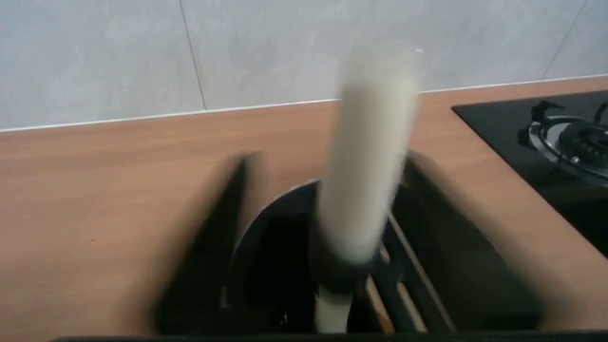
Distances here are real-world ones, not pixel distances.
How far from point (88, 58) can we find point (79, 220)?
0.969 ft

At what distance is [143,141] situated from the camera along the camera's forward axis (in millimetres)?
535

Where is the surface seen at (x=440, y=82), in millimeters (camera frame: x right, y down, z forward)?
(318, -210, 708)

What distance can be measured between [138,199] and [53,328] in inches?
6.96

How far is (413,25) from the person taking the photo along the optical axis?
596mm

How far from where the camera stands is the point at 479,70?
70.7 cm

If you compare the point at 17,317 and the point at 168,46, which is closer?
the point at 17,317

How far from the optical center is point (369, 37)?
0.598 m

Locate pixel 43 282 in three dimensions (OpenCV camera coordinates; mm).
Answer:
(-295, 125, 346)

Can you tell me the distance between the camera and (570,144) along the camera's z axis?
1.757 ft

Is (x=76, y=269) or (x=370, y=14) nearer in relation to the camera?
(x=76, y=269)

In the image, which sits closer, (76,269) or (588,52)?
(76,269)

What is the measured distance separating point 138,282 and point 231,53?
0.414m

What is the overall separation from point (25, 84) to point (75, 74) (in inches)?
3.46

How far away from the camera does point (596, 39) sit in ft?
2.350

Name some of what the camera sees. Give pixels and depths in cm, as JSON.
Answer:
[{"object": "metal burner", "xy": [565, 133], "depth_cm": 55.4}]

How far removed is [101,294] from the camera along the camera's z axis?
338mm

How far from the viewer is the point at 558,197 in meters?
0.472
